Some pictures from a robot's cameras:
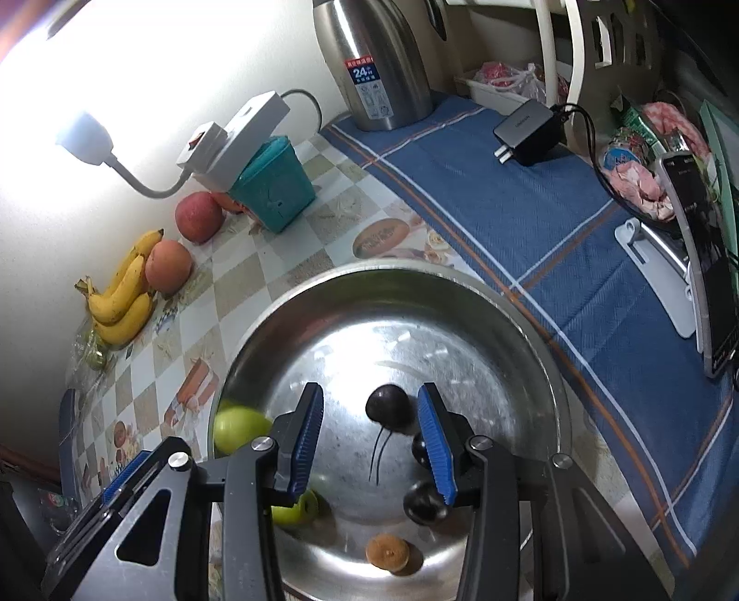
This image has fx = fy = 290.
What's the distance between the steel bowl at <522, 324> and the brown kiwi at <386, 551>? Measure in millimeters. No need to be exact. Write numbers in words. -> one hundred fifty millimetres
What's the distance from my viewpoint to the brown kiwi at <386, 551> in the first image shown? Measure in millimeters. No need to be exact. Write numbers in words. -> one hundred nineteen millimetres
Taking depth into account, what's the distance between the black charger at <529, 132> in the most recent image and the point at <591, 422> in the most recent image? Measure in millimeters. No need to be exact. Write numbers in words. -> two hundred fifty-two millimetres
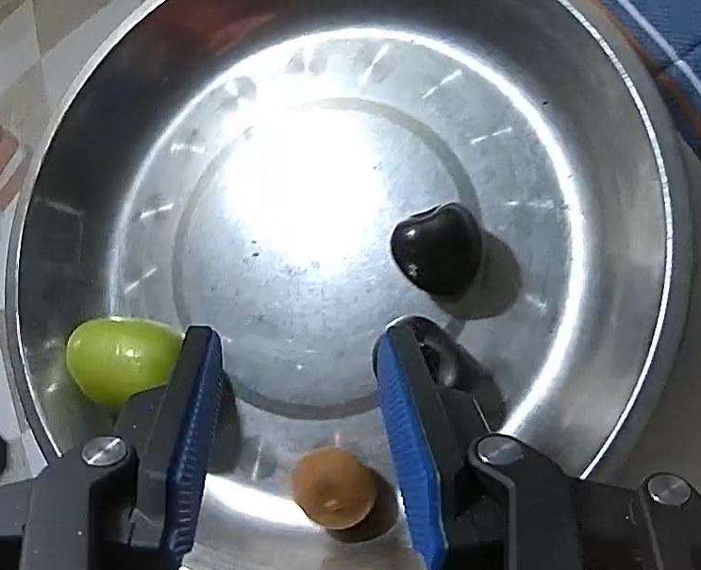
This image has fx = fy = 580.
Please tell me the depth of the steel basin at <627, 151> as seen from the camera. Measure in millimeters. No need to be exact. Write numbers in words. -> one hundred fifty millimetres
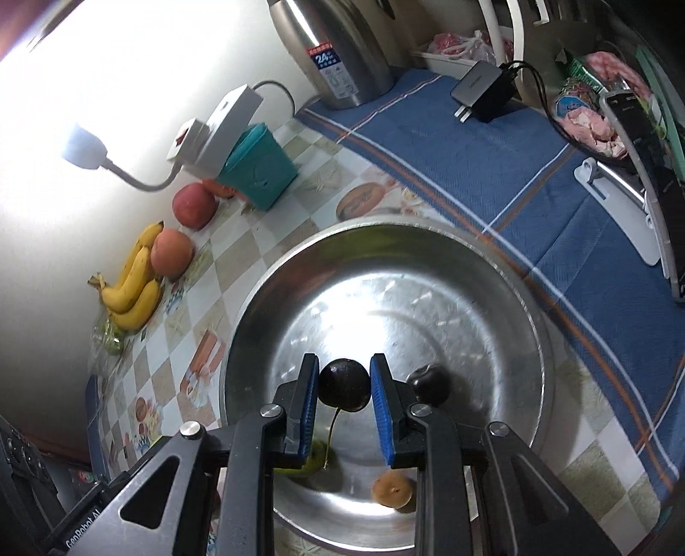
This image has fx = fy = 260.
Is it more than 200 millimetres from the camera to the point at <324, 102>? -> yep
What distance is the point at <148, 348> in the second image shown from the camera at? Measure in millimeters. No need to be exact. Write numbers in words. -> one hundred seventy-six millimetres
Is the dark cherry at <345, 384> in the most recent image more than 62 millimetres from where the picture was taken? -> yep
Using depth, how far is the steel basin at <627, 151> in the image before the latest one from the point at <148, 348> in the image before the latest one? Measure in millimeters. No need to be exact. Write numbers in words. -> one hundred fifty-seven millimetres
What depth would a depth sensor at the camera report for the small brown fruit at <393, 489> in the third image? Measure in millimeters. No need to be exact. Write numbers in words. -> one hundred twenty-two millimetres
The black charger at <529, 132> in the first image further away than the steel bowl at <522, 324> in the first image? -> yep
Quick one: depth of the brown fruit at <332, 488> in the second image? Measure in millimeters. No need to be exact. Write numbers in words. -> one hundred sixty millimetres
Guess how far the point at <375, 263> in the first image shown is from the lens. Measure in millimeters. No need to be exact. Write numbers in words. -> one hundred eighty-nine millimetres
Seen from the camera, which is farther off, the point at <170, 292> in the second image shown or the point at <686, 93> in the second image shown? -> the point at <170, 292> in the second image shown
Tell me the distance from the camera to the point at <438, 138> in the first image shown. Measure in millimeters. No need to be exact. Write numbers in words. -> two hundred eighty-seven millimetres
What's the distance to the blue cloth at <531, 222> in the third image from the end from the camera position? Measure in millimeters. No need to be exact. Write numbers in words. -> two hundred millimetres
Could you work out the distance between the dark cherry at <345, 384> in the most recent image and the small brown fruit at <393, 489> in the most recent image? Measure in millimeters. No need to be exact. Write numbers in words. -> eighty-two millimetres
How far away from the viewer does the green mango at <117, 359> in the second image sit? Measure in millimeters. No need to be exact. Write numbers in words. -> one hundred seventy-seven millimetres
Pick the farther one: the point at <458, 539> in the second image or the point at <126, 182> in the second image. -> the point at <126, 182> in the second image
